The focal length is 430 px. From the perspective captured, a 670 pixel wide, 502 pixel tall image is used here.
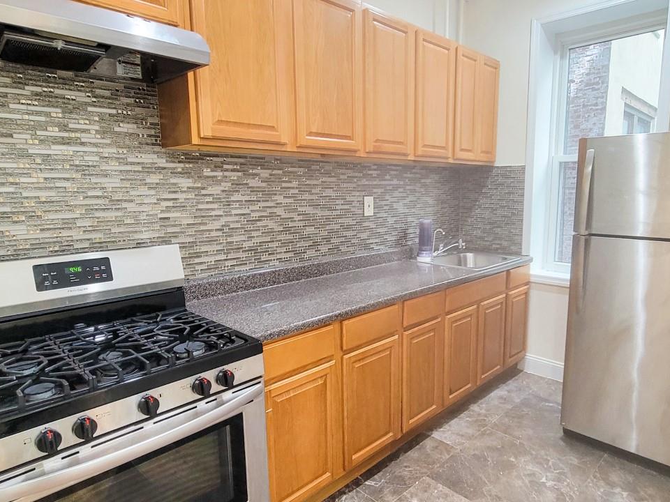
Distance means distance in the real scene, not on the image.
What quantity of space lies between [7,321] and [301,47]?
58.3 inches

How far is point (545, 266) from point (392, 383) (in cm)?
178

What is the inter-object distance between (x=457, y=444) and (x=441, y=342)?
0.54m

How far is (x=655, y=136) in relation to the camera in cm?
183

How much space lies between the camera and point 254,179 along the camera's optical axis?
211cm

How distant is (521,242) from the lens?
3.04 metres

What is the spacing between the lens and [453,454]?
2163 millimetres

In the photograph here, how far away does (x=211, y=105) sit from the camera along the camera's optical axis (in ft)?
5.31

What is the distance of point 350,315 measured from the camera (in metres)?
1.80

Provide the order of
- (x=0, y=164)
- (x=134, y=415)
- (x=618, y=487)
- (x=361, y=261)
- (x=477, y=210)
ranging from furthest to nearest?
(x=477, y=210), (x=361, y=261), (x=618, y=487), (x=0, y=164), (x=134, y=415)

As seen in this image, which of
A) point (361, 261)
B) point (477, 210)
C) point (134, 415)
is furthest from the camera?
point (477, 210)

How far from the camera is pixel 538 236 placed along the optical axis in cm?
306

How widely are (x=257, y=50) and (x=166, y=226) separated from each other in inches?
31.7

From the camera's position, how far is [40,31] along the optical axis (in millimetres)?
1225

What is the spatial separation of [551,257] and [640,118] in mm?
1093

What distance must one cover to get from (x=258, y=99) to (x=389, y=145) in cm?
81

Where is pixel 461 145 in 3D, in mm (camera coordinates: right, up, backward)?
(835, 693, -2758)

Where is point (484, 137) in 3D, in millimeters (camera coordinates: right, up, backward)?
(1053, 803, -2948)

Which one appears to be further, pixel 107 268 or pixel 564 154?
pixel 564 154

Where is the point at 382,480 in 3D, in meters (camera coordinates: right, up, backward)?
(0.23, -1.08, -2.02)

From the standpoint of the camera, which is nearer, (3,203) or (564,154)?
(3,203)

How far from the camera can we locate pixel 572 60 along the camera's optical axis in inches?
117

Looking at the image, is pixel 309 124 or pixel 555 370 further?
pixel 555 370
